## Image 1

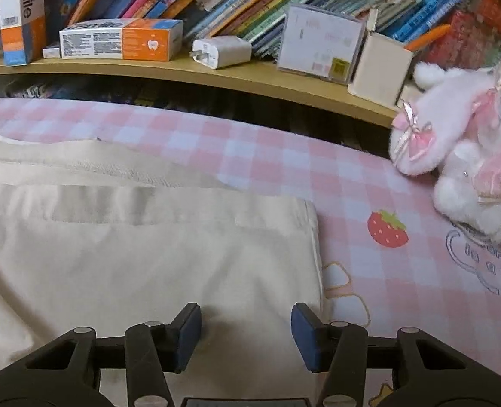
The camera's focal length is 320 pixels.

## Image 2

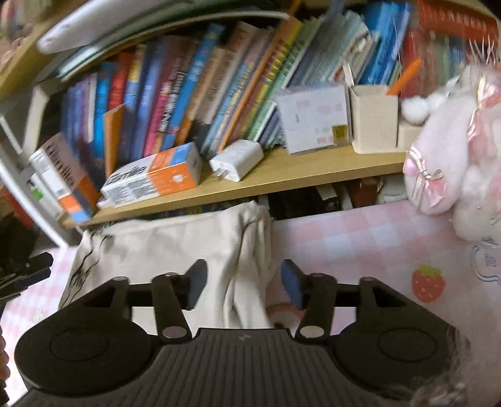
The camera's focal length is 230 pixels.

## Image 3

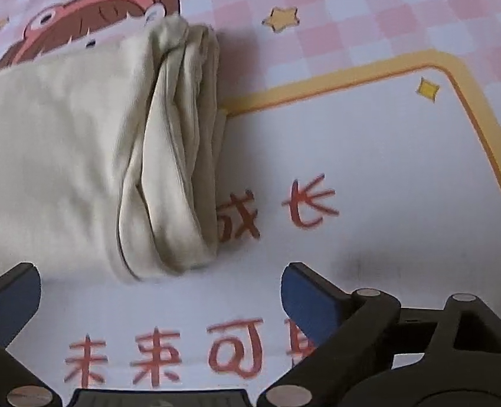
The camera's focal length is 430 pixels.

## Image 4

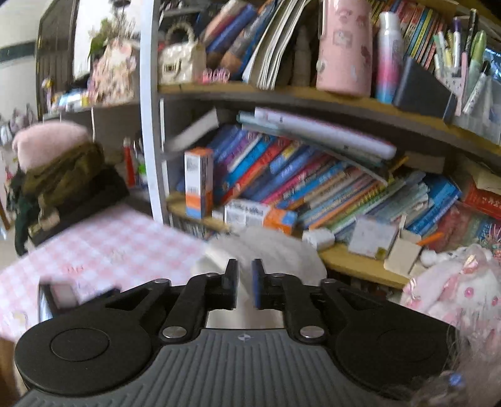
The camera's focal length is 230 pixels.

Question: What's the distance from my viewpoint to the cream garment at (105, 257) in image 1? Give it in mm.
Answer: 157mm.

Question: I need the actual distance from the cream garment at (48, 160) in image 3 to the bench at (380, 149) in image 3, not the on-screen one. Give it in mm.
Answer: 175mm.

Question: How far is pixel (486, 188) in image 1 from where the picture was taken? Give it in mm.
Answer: 224mm.

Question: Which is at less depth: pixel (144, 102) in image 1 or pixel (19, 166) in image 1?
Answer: Pixel (19, 166) in image 1.

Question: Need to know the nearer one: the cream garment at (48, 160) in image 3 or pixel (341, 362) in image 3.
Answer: Pixel (341, 362) in image 3.

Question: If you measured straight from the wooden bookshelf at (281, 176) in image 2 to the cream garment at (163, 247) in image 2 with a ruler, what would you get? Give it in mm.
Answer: 149mm.

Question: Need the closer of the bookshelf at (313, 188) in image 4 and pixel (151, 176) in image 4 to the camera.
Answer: The bookshelf at (313, 188) in image 4.

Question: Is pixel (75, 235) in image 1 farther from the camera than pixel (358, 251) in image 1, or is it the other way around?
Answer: Pixel (358, 251) in image 1.

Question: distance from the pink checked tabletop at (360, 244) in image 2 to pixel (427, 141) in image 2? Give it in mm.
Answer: 128mm.

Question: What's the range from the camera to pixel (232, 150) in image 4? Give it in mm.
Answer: 490mm.

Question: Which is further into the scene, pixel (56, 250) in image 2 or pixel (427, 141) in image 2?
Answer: Pixel (56, 250) in image 2.

